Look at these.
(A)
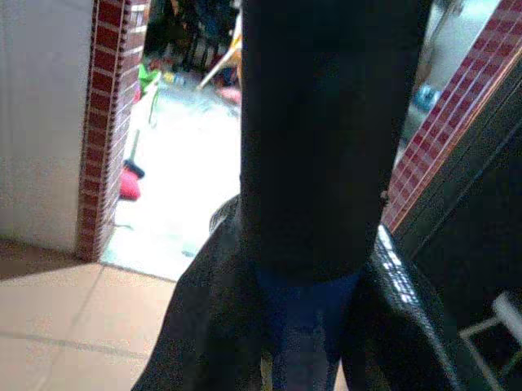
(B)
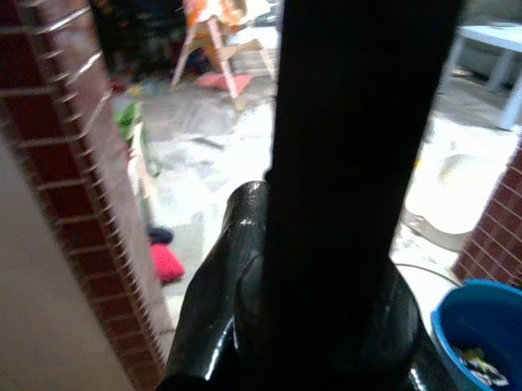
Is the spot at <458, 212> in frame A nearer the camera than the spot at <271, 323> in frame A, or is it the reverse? the spot at <271, 323> in frame A
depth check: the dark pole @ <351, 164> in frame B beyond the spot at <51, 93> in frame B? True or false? false
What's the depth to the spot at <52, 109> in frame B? approximately 32.3 cm
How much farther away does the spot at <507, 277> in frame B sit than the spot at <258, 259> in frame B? approximately 80.2 cm
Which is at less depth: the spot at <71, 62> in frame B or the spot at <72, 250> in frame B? the spot at <71, 62> in frame B
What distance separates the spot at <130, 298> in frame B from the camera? approximately 49.7 cm
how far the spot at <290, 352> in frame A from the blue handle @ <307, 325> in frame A approximately 0.9 cm
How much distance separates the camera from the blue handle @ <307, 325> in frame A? approximately 6.4 cm
